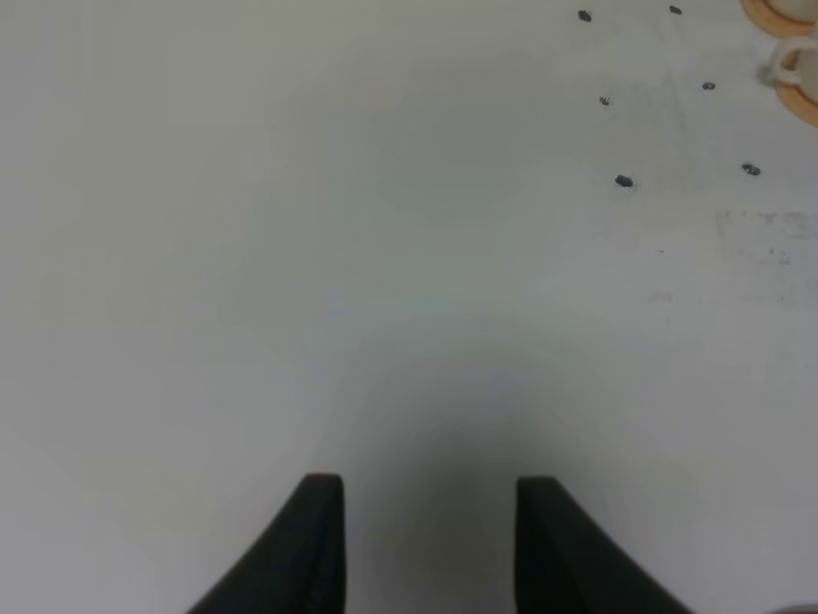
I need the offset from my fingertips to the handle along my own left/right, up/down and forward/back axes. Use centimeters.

right by 21.3 cm, up by 2.2 cm, forward by 36.1 cm

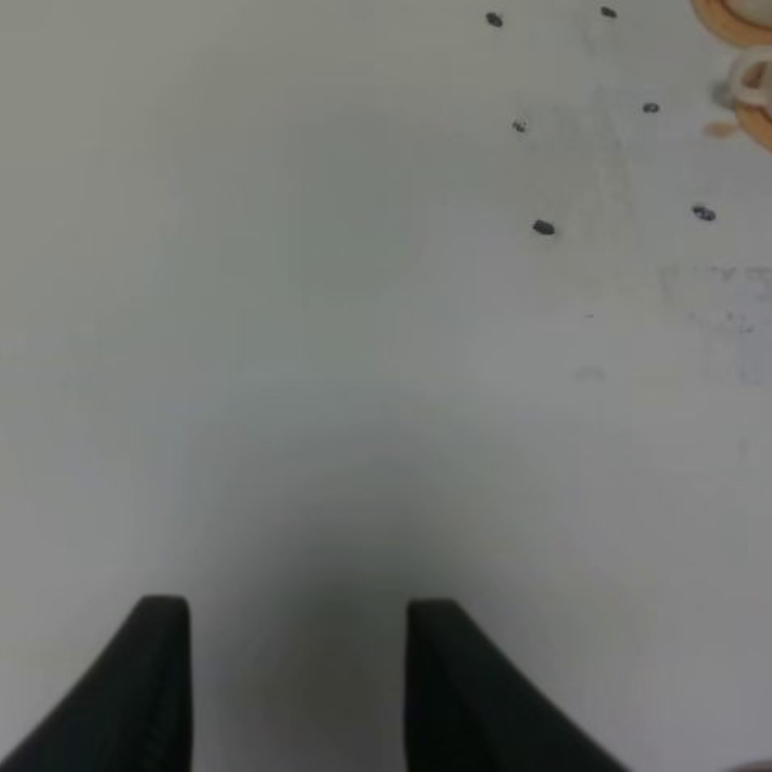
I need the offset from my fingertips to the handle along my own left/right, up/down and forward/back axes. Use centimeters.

right by 20.9 cm, up by 4.3 cm, forward by 34.8 cm

